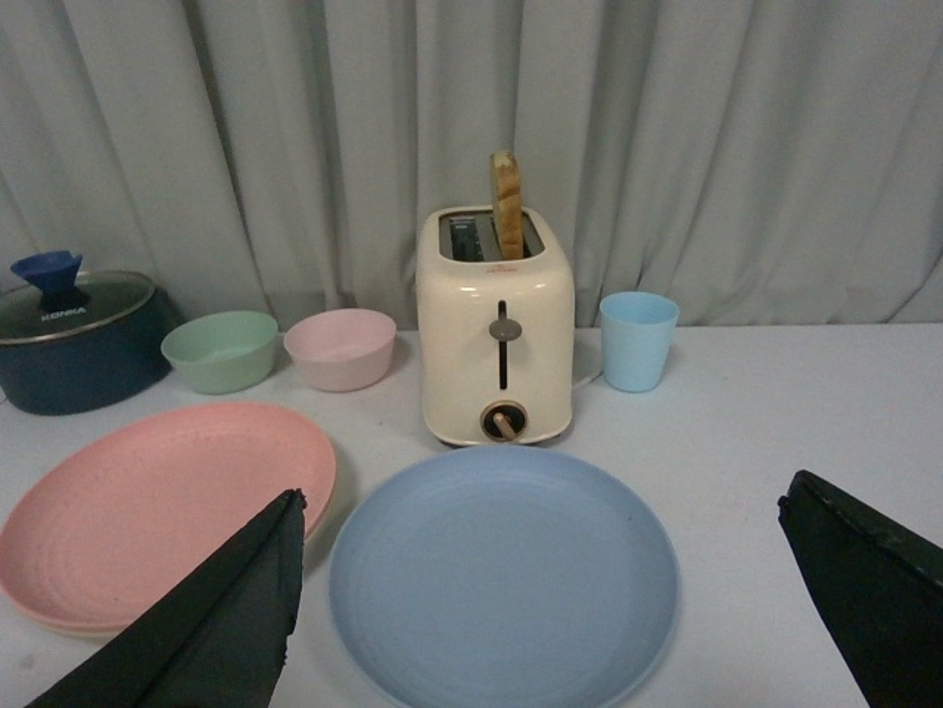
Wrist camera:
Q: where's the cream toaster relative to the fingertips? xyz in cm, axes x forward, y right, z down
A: 34.7, 1.0, -5.7
